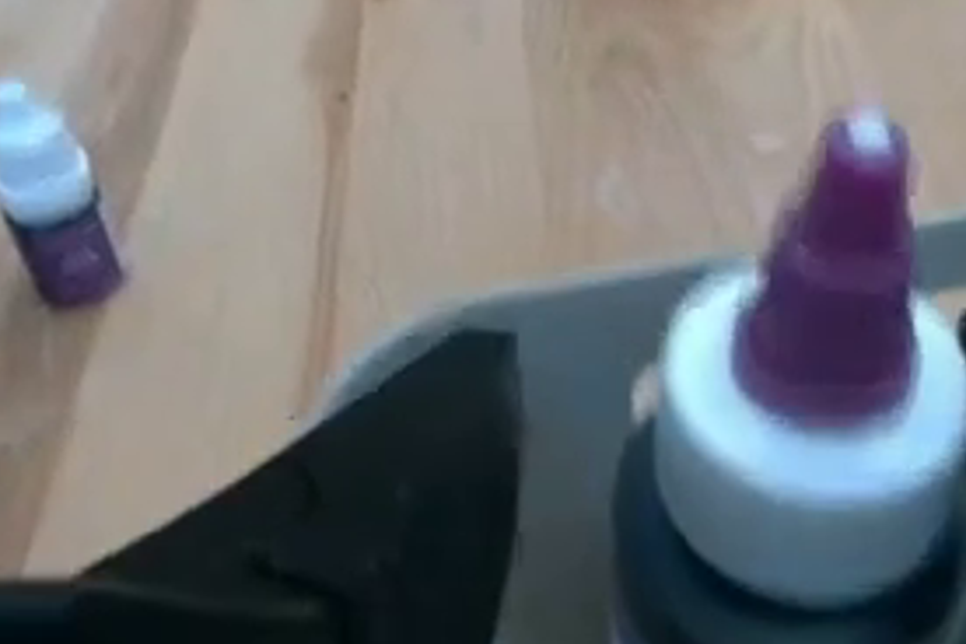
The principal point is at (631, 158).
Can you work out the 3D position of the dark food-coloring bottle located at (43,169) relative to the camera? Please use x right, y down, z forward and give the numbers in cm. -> (-11.4, 0.2, 21.7)
